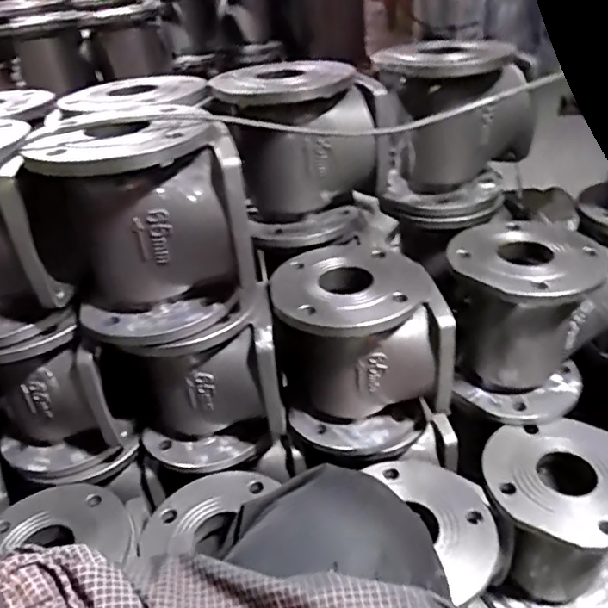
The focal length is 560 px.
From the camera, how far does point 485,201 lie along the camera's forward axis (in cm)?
75.9

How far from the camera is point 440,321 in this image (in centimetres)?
60.1

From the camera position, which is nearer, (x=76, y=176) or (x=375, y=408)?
(x=76, y=176)

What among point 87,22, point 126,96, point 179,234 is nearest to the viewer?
point 179,234

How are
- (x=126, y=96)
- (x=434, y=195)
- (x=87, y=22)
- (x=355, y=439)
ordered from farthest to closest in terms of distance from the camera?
(x=87, y=22), (x=434, y=195), (x=355, y=439), (x=126, y=96)

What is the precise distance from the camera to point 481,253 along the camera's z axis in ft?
2.183

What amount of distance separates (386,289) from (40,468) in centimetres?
47.8

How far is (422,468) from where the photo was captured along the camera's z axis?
0.666 metres

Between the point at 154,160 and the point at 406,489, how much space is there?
0.444 meters

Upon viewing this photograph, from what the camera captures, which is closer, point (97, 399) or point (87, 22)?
point (97, 399)

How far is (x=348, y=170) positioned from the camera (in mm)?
711

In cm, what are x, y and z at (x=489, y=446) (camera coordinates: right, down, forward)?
(22.4, 17.2, 67.7)

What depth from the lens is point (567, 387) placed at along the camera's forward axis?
2.371 ft

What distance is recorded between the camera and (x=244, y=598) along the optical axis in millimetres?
247

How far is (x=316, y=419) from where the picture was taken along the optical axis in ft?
2.326

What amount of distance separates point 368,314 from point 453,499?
23.3cm

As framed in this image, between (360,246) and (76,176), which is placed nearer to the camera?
(76,176)

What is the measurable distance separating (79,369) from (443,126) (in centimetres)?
53.4

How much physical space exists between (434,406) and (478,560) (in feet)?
0.566

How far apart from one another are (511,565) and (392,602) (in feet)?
1.685

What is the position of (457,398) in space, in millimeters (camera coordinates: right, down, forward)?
(199, 122, 724)

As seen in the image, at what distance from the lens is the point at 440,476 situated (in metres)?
0.656

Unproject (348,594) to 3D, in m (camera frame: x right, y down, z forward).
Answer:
(0.018, 0.120, 0.231)
